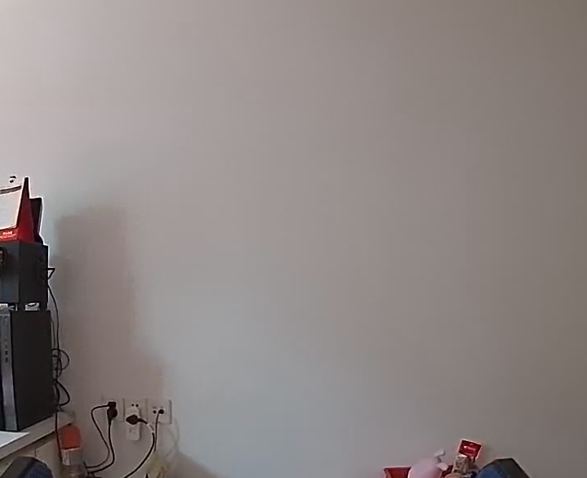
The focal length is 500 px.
Input: how far away is the spot at pixel (x=433, y=230) from the spot at pixel (x=87, y=136)
(Unit: meters)
Output: 1.30
Input: how far away is the spot at pixel (x=412, y=142) from the spot at pixel (x=576, y=328)
(Unit: meters)
Output: 0.91
Input: how far away is the spot at pixel (x=541, y=471) from the spot at pixel (x=584, y=187)
(Unit: meters)
Output: 1.09
Input: What is the distance between the camera and the spot at pixel (x=412, y=142)? (Unit: meters)
Output: 1.75
Input: Give the depth of the spot at pixel (x=541, y=471) relative to the camera. (Unit: meters)
Output: 1.56
Input: the depth at the spot at pixel (x=584, y=187)? (Unit: meters)
Output: 1.73
Input: How far back from the lens is the spot at pixel (x=433, y=230)? (Unit: meters)
Output: 1.70
Input: depth of the spot at pixel (x=87, y=136)
(Unit: meters)
Output: 1.77
